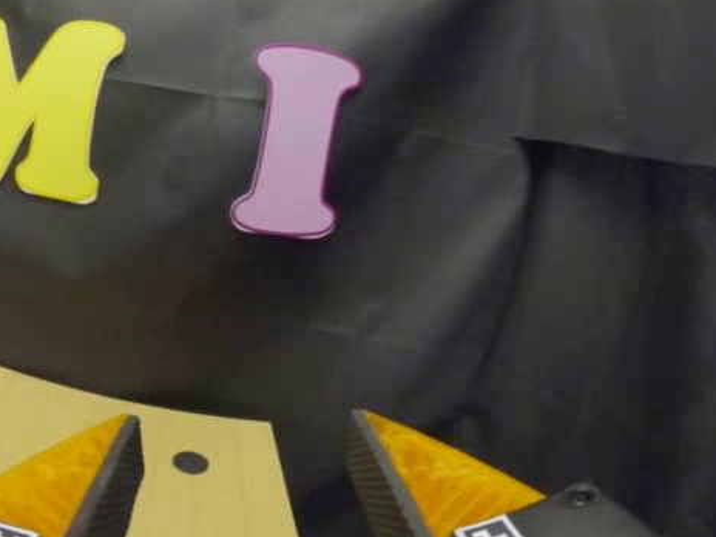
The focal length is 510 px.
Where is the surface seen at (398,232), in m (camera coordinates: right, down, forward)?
(0.070, -0.068, 0.841)

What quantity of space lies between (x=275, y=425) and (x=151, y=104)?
2.153 ft

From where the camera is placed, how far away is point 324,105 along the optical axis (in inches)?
28.88

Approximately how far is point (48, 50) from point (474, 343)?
37.10 inches

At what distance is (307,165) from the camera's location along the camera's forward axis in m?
0.75

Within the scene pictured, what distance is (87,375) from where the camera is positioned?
773 mm

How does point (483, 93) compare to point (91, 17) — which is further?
point (483, 93)

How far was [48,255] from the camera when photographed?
0.69m

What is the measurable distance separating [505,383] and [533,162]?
18.09 inches

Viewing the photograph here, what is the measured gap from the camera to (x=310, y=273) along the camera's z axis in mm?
816

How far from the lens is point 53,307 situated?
723 millimetres

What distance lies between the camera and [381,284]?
0.86 metres

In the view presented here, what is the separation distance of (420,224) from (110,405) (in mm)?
634

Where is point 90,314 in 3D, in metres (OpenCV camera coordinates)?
(-0.432, 0.090, 0.745)

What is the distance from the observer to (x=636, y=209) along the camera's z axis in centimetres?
72.2

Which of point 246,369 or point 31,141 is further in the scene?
point 246,369

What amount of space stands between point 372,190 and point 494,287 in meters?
0.31

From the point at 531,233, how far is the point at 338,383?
461 mm

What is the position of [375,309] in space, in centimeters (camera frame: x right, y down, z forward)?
(3.3, 7.7, 86.6)

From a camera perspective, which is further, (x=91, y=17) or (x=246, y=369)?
(x=246, y=369)

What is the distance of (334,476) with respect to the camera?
37.10 inches
